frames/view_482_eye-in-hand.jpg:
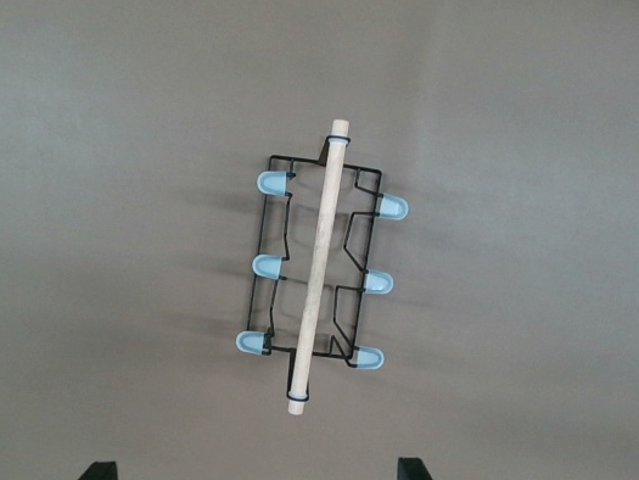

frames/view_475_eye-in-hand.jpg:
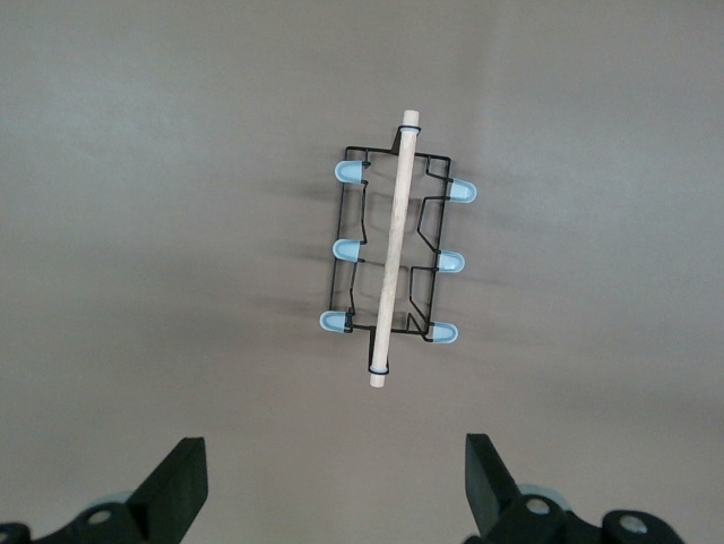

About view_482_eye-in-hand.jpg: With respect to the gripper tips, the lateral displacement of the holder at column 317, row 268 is 33 mm right.
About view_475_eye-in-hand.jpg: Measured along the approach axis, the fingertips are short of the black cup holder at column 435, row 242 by 408 mm.
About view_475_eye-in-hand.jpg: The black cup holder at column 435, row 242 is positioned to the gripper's right.
